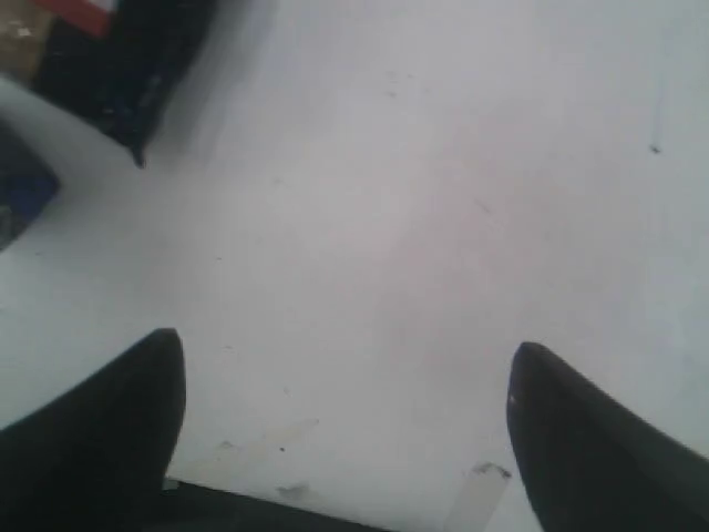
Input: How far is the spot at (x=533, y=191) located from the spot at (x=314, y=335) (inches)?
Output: Straight line: 4.3 inches.
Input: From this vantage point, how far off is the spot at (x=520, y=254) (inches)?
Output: 9.1 inches.
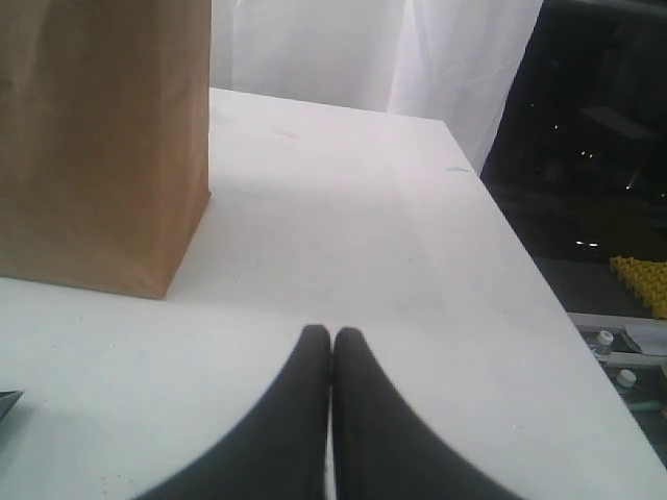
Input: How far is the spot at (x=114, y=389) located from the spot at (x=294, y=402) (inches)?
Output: Straight line: 10.2 inches.
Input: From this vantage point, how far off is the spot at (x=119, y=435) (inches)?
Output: 11.0 inches.
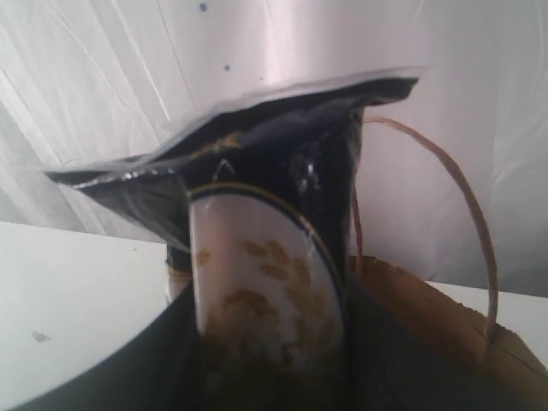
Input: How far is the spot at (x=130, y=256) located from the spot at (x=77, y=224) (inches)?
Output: Straight line: 13.5 inches.
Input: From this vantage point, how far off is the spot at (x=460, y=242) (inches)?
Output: 21.9 inches.
